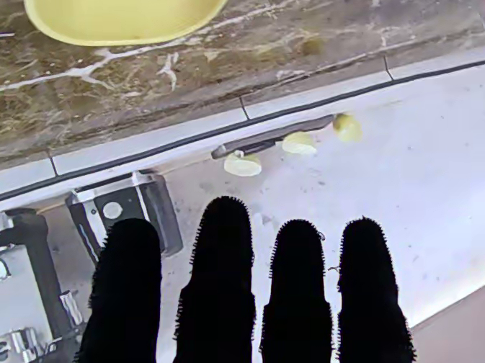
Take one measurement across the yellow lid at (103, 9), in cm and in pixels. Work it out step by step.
True span ≈ 9.4 cm
Endpoints: (25, 9), (221, 9)
Span in pixels = 221 − 25 = 196 px
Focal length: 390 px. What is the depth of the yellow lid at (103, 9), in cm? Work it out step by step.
Depth = focal length × true span ÷ span in pixels = 390 × 9.4 ÷ 196 = 18.7 cm
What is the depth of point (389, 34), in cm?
47.0
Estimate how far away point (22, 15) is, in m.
0.212
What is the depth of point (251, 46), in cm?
36.8
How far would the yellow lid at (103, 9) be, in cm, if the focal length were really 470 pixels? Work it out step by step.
Depth = focal length × true span ÷ span in pixels = 470 × 9.4 ÷ 196 = 22.5 cm
